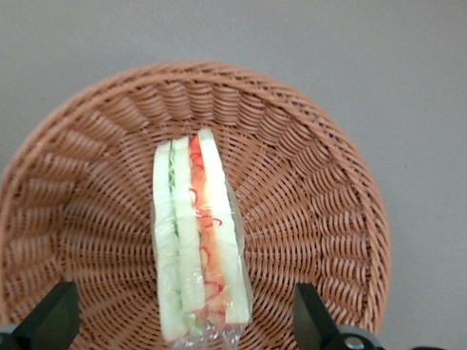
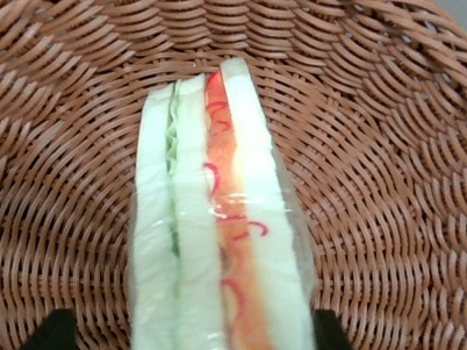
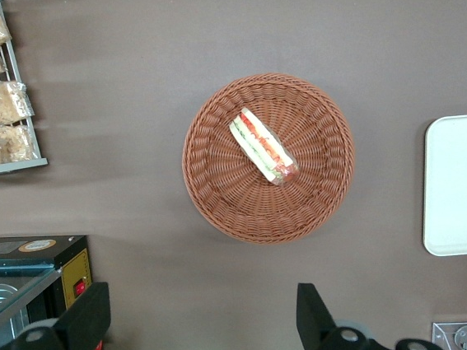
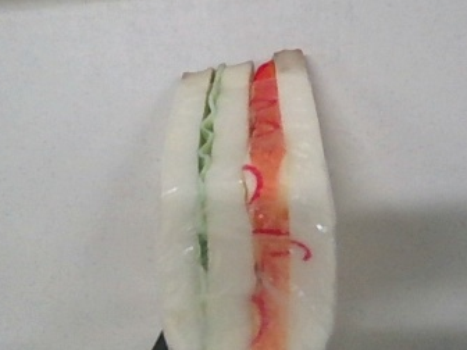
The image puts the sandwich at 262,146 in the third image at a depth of 0.506 m.
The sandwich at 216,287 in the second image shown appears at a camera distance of 0.129 m.
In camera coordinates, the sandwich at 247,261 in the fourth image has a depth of 0.133 m.
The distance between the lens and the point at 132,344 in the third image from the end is 0.129 m.
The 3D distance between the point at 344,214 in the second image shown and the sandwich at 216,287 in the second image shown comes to 0.111 m.
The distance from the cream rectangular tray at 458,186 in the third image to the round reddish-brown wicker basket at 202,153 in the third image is 0.483 m.
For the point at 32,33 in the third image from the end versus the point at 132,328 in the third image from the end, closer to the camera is the point at 132,328 in the third image from the end.
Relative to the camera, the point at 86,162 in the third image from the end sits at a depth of 0.216 m.
